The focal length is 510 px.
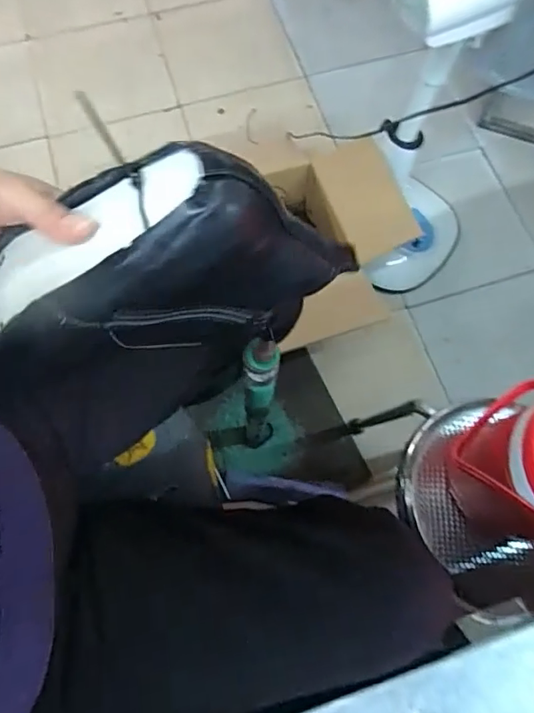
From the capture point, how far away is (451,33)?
0.708 meters

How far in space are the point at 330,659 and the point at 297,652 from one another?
0.026 meters

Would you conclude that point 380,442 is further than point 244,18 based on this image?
No

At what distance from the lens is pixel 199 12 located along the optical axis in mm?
1583

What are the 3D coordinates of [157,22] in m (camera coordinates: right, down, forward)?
(-0.356, -1.095, 1.555)

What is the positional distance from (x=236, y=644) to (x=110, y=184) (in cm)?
36.4

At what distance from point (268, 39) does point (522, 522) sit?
1.579m

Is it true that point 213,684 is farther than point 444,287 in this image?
No

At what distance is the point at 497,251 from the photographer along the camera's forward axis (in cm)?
134.9

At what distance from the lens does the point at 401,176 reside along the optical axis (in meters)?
1.298

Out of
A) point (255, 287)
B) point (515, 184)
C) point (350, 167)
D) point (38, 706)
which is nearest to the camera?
point (255, 287)

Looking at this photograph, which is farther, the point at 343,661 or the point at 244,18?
the point at 244,18

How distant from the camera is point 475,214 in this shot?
4.463ft

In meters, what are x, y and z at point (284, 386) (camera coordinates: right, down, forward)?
(0.043, 0.062, 1.281)

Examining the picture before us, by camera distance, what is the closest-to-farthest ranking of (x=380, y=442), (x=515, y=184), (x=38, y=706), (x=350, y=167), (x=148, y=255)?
(x=148, y=255), (x=38, y=706), (x=350, y=167), (x=380, y=442), (x=515, y=184)

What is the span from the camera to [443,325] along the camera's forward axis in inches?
51.28

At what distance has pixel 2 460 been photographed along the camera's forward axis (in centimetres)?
38.6

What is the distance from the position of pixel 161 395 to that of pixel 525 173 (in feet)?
4.549

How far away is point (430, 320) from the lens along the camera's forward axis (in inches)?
51.51

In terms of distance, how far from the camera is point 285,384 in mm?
1281

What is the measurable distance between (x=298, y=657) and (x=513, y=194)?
4.490 feet

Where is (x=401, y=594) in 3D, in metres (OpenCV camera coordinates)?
(0.108, 0.186, 0.438)

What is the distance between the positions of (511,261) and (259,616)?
3.969ft
